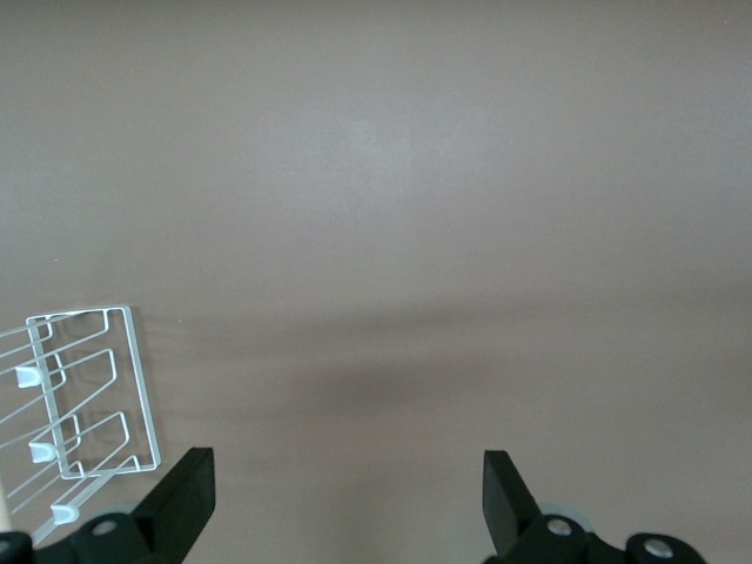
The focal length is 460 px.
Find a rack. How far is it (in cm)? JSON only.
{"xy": [88, 394], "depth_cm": 60.5}
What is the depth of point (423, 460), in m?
0.611
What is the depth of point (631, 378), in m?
0.585
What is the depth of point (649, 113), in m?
0.530
